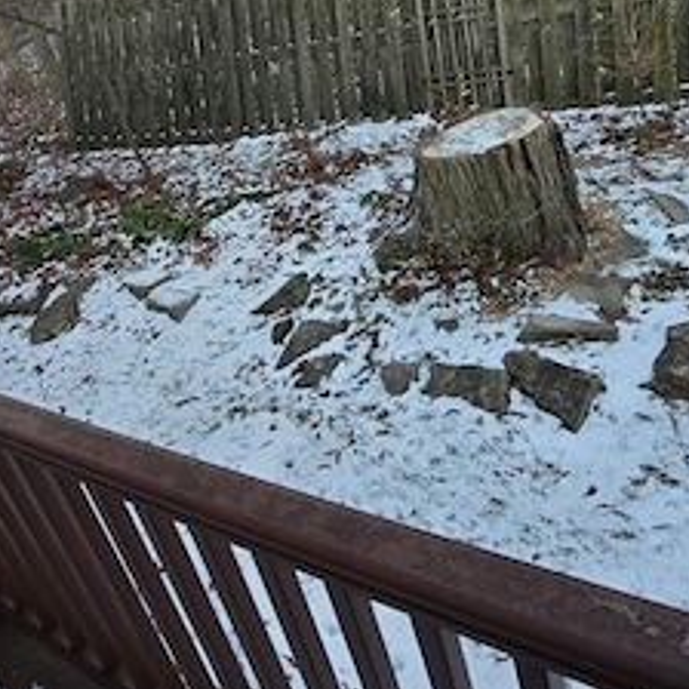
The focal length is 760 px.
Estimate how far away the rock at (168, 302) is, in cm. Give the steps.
Edges: (151, 290), (193, 308)
Real size ≈ 25.9 cm
Size in the image = sqrt((193 - 151)^2 + (308 - 290)^2) = 46 px
Depth = focal length * real size / size in the image = 760 * 25.9 / 46 = 427.9 cm
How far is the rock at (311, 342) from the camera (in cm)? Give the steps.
Edges: (278, 365), (346, 322)
Real size ≈ 37.2 cm
Size in the image = sqrt((346 - 278)^2 + (365 - 322)^2) = 80 px
Depth = focal length * real size / size in the image = 760 * 37.2 / 80 = 353.4 cm
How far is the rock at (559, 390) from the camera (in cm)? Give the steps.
Edges: (503, 360), (594, 407)
Real size ≈ 37.1 cm
Size in the image = sqrt((594 - 503)^2 + (407 - 360)^2) = 102 px
Depth = focal length * real size / size in the image = 760 * 37.1 / 102 = 276.4 cm
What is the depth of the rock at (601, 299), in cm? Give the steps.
Edges: (564, 293), (627, 293)
Real size ≈ 25.7 cm
Size in the image = 627 - 564 = 63 px
Depth = focal length * real size / size in the image = 760 * 25.7 / 63 = 310.0 cm
